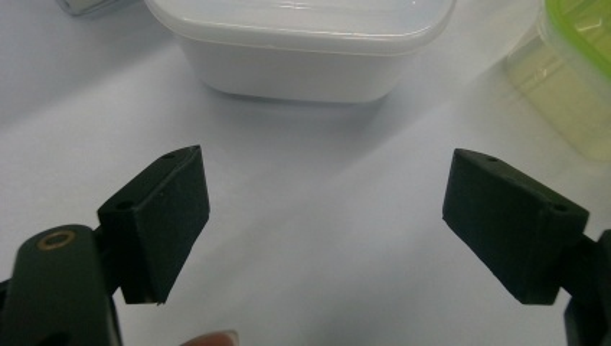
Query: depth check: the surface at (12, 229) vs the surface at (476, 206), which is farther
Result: surface at (12, 229)
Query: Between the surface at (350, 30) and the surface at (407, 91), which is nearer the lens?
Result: surface at (350, 30)
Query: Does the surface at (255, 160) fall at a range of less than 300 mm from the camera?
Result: yes
